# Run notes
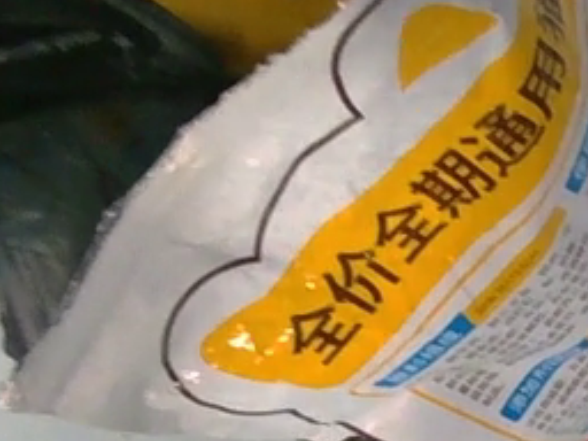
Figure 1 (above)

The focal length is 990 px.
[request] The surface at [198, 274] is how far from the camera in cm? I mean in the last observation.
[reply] approx. 23.7 centimetres
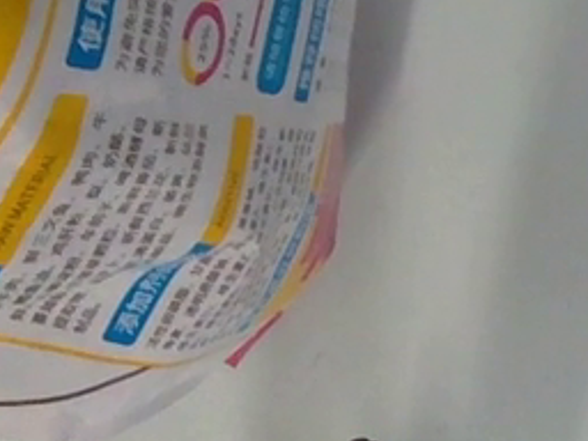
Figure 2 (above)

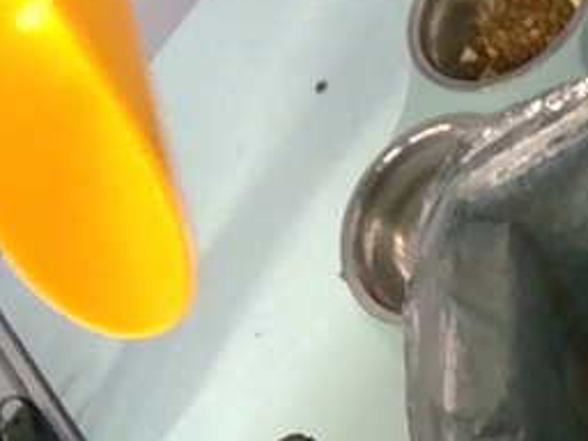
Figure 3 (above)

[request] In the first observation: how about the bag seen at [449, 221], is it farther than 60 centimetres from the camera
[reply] no
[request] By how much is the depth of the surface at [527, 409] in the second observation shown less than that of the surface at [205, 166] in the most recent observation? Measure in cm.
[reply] 41.0 centimetres
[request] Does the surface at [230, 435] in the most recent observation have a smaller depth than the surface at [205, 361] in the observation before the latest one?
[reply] no
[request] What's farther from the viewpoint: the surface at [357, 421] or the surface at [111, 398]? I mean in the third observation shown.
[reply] the surface at [111, 398]
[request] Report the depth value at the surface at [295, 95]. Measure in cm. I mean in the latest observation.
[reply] approx. 79.5 centimetres
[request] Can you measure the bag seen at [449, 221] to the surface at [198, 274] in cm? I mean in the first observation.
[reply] approx. 5.9 centimetres
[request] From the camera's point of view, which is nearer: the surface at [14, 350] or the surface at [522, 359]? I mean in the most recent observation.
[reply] the surface at [522, 359]
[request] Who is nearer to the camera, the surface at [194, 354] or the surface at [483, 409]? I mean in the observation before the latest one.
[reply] the surface at [194, 354]
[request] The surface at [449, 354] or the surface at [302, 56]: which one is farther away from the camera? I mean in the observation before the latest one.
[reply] the surface at [449, 354]
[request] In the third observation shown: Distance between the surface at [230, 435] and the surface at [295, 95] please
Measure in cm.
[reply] approx. 26.5 centimetres
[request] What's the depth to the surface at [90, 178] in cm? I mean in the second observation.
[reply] approx. 21.8 centimetres
